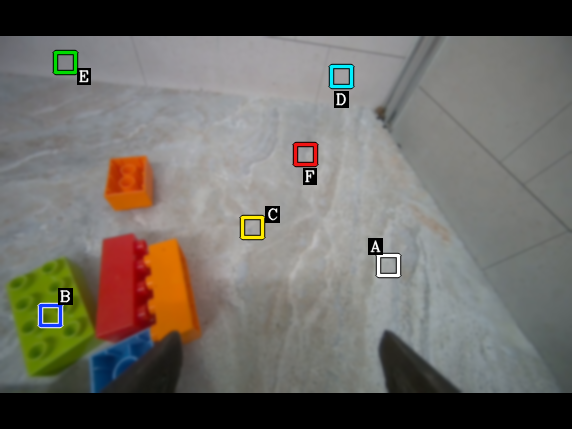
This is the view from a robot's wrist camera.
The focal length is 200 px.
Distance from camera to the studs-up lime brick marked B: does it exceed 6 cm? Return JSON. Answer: {"value": true}
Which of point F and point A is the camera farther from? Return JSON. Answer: {"value": "point F"}
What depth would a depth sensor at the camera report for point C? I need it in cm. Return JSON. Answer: {"value_cm": 20.7}
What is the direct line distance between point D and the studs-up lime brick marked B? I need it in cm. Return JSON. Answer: {"value_cm": 48.6}
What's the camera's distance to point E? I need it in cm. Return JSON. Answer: {"value_cm": 30.1}
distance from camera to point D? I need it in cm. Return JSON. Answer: {"value_cm": 40.2}
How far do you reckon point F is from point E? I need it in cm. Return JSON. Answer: {"value_cm": 38.6}
